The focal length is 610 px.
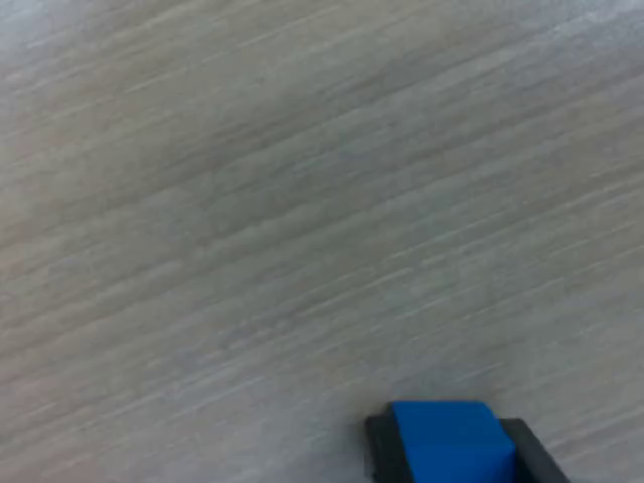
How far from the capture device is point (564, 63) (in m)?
0.151

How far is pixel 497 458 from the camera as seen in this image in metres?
0.142

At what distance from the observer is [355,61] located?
0.487ft

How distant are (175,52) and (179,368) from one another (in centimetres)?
7.9

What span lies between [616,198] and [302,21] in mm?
90

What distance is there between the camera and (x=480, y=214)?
0.516ft

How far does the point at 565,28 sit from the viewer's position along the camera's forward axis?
14.9 centimetres

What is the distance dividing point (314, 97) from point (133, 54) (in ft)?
0.143

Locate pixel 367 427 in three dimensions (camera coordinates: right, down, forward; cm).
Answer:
(1.2, 4.8, 16.2)

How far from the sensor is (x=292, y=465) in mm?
168

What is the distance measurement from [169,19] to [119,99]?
0.022 m

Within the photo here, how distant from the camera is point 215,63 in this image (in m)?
0.147

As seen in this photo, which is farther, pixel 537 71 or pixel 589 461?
pixel 589 461

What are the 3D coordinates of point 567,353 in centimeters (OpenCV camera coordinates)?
(6.6, 3.0, 16.6)

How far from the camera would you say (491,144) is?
154 millimetres

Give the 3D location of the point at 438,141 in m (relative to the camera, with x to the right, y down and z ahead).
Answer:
(0.029, -0.025, 0.153)

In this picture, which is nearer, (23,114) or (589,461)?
(23,114)

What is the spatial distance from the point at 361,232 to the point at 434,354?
0.127 feet

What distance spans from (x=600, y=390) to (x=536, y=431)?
20 mm

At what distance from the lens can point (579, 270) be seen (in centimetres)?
16.2
